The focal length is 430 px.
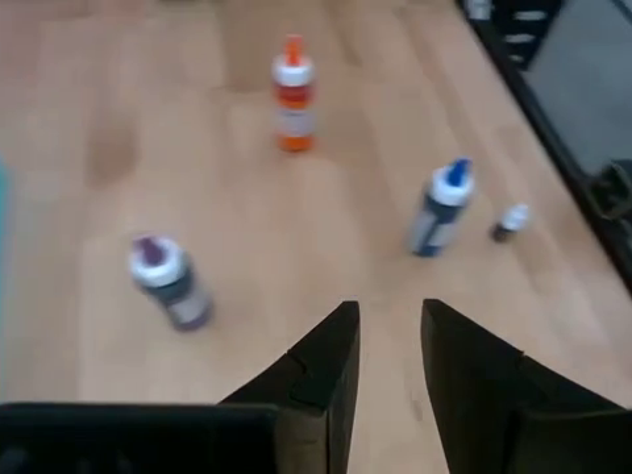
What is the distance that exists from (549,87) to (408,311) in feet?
5.741

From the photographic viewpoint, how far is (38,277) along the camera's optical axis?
1.191 feet

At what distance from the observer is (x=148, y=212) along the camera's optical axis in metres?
0.397

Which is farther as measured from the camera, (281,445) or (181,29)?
(181,29)

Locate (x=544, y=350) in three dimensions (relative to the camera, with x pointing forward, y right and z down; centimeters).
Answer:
(34.1, 19.3, 9.6)

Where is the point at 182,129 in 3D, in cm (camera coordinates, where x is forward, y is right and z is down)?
(44.9, -13.5, -11.0)

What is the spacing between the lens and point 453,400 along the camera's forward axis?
0.078m

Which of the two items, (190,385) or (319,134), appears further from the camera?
(319,134)

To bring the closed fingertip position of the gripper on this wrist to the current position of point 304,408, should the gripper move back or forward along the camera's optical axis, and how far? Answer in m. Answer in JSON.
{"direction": "back", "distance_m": 0.052}

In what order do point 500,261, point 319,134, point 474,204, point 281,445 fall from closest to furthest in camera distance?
1. point 281,445
2. point 500,261
3. point 474,204
4. point 319,134

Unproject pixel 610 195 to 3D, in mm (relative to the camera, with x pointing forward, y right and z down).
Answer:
(388, 286, -40)

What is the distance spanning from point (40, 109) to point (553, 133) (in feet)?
1.807

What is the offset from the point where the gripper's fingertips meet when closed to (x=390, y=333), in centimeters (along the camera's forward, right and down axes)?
(23.8, 4.2, 6.0)

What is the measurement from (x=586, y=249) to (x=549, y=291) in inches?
2.72

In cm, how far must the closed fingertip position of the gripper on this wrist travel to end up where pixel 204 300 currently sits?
25.0

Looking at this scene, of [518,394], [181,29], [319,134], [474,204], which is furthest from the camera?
[181,29]

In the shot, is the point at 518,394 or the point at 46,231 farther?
the point at 46,231

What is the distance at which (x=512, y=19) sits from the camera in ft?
2.246

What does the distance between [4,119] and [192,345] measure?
1.018ft

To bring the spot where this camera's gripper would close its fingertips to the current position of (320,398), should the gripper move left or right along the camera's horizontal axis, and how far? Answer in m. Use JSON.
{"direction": "left", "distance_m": 0.019}

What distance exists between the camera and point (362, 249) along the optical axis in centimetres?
38.5

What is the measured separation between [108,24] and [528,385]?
0.607m

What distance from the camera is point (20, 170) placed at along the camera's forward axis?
1.362 feet

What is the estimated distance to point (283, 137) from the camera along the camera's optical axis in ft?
1.401

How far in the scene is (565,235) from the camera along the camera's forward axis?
0.401 meters

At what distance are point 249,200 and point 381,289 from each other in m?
0.148

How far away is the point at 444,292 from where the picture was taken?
0.366 metres
